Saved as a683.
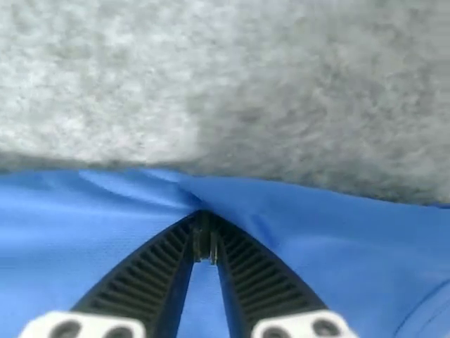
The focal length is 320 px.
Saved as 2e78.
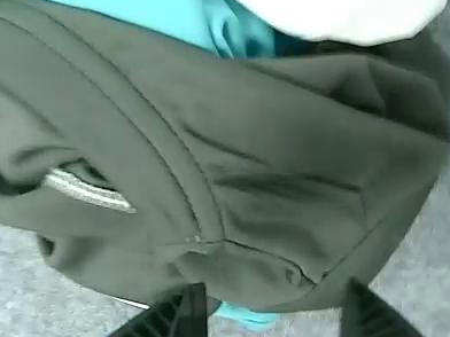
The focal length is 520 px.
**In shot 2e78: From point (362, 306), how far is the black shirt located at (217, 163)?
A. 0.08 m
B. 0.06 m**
B.

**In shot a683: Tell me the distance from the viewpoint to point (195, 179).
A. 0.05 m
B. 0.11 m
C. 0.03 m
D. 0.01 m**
B.

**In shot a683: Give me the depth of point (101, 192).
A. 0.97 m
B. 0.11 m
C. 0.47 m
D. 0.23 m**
B.

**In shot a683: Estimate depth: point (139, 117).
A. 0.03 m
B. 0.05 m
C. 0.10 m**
C.

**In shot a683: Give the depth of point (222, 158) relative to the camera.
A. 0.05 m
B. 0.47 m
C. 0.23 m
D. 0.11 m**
D.

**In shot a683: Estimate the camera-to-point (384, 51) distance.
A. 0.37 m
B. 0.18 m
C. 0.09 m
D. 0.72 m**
C.

